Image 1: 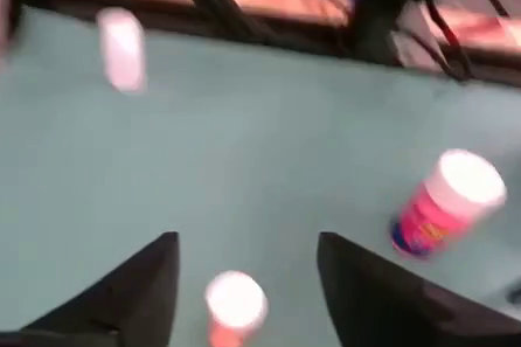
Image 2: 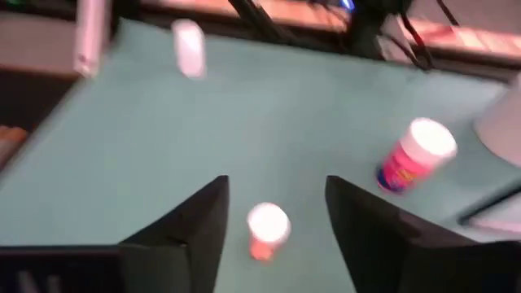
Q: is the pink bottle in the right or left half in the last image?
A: right
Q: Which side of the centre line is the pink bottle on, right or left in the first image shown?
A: right
